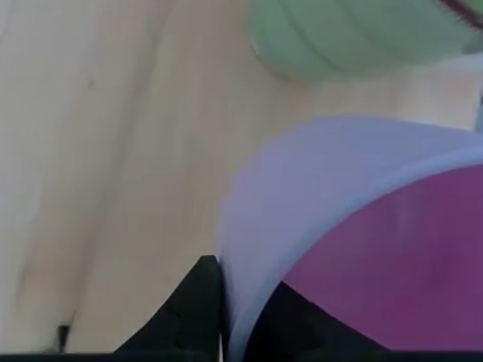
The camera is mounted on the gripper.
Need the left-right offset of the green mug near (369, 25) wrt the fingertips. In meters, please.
Just about 0.048 meters right.
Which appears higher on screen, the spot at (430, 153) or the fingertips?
The spot at (430, 153) is higher in the image.
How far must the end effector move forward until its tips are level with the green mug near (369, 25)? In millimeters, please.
Looks like 42 millimeters.
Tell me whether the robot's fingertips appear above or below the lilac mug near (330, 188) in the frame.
In the frame, the robot's fingertips are below the lilac mug near (330, 188).
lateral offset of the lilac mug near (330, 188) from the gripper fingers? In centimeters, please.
Roughly 1.7 centimeters right for the lilac mug near (330, 188).
